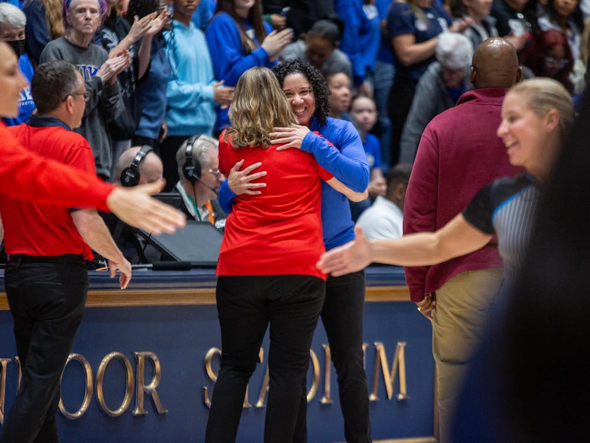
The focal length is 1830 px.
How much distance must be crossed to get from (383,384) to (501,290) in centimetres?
399

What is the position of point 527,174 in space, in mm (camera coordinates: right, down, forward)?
(674, -136, 5293)

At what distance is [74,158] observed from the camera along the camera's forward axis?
24.1ft

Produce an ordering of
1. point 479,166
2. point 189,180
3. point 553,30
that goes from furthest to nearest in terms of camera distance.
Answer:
1. point 553,30
2. point 189,180
3. point 479,166

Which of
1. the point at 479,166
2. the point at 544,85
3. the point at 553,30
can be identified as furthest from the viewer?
the point at 553,30

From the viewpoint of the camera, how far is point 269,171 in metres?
7.46

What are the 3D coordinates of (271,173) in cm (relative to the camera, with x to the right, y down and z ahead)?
(-10, -20, 746)

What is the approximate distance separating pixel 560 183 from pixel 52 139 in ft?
15.9

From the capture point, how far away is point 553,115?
5.02m

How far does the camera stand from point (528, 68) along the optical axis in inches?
572

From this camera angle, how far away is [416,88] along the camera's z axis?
14.3 metres

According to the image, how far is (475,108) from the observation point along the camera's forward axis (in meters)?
7.25

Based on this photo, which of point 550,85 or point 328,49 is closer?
point 550,85

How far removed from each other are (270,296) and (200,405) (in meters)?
2.10

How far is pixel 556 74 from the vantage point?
47.4 feet

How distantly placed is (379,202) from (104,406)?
3569 mm

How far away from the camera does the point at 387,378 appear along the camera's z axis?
10047 millimetres

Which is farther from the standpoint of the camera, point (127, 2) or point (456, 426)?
point (127, 2)

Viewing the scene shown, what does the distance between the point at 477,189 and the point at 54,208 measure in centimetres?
173

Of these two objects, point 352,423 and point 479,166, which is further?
point 352,423

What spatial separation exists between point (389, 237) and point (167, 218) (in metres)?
6.40

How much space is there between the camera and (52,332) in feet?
24.5

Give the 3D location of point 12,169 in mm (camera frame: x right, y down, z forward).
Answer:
(-824, -152, 5336)
